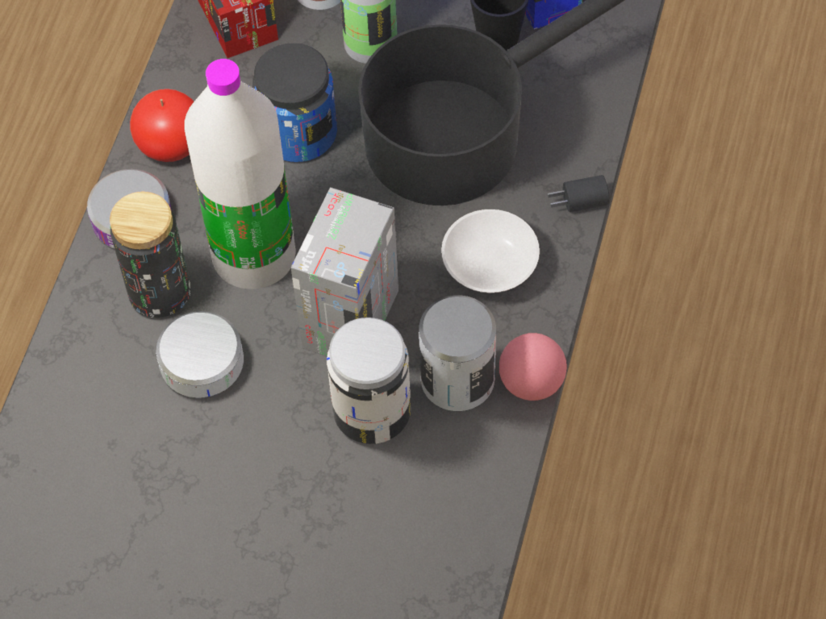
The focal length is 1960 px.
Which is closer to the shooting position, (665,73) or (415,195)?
(415,195)

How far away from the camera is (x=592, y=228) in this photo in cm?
205.6

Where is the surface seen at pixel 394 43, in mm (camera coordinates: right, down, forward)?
(-19, -281, 2075)

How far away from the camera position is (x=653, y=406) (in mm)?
2971

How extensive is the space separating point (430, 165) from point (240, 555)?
444mm

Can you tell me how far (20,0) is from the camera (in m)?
3.395

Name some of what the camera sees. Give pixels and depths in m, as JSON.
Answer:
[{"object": "jar", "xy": [150, 254], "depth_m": 1.903}, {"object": "bowl", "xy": [490, 251], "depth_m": 2.040}]

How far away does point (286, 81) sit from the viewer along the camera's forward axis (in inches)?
79.72

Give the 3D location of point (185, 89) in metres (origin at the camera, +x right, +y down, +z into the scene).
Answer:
(-0.251, -0.242, 2.159)

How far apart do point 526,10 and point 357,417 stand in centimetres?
56.6

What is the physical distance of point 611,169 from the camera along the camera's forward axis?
2.093 meters

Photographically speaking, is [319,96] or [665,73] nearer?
[319,96]

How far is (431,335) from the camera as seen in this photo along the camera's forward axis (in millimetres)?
1869

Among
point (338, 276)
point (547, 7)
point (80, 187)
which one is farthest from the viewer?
point (80, 187)

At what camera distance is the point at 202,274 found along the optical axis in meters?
2.038

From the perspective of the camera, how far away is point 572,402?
2977 mm

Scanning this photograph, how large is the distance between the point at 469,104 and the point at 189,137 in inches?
16.04

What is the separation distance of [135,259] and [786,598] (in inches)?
51.01
